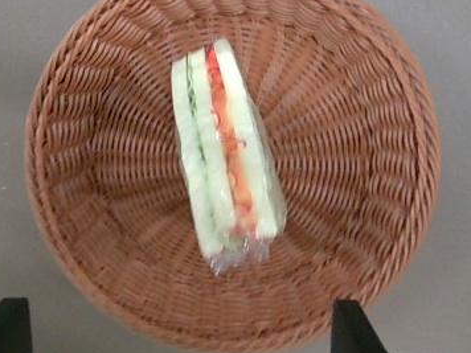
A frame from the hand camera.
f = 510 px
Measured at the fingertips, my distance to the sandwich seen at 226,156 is 155 mm.
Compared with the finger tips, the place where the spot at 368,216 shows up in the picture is higher.
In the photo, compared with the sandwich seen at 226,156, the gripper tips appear lower.
